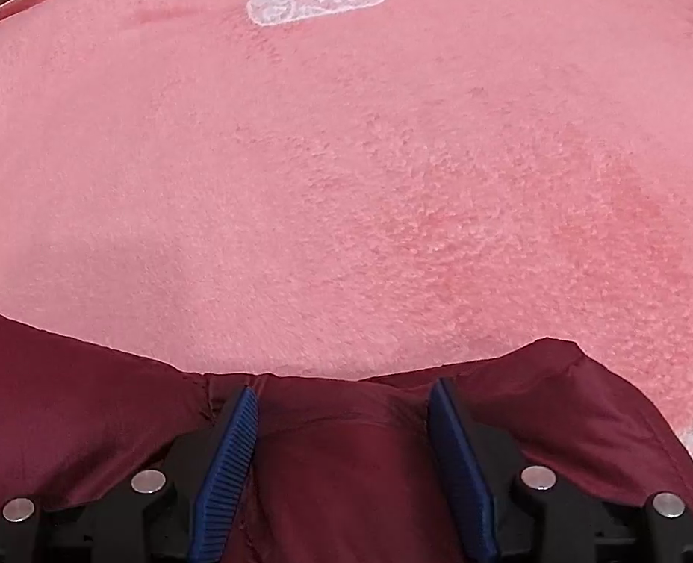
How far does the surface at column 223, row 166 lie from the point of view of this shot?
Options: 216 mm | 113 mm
216 mm

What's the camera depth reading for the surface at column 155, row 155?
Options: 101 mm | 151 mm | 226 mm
226 mm

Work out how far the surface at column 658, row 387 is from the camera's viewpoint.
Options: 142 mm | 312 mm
142 mm

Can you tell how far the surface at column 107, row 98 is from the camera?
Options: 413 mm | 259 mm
259 mm

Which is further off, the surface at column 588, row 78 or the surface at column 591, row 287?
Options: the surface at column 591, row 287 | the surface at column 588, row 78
the surface at column 588, row 78

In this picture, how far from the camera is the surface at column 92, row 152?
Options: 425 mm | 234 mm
234 mm

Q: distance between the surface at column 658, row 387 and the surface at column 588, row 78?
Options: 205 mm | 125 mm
205 mm

